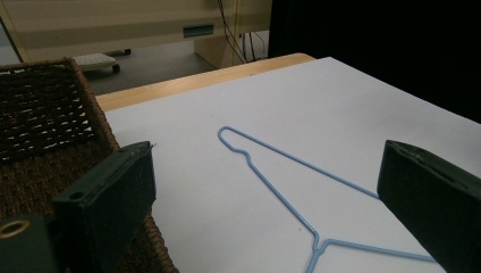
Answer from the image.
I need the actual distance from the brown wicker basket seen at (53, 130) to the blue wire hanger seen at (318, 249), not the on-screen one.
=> Close to 34.9 cm.
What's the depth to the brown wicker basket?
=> I'd estimate 31.4 cm.
